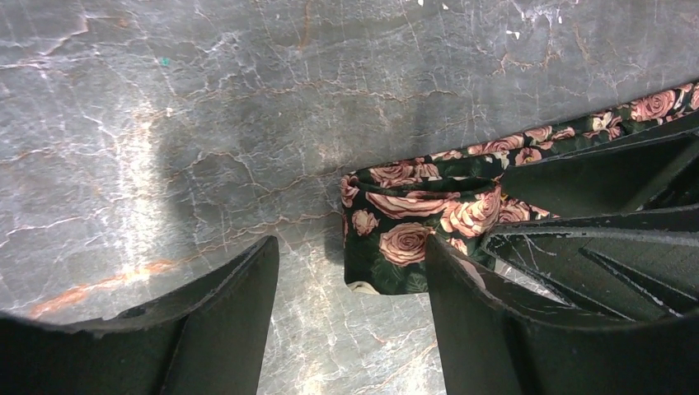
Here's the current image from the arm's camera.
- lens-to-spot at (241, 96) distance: 14.7 centimeters
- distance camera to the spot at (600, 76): 21.8 centimeters
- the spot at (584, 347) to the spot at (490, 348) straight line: 3.3 centimeters
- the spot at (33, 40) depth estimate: 12.0 centimeters
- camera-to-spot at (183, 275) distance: 15.4 centimeters
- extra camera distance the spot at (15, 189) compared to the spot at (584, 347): 8.0 centimeters
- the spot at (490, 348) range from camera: 7.7 centimeters
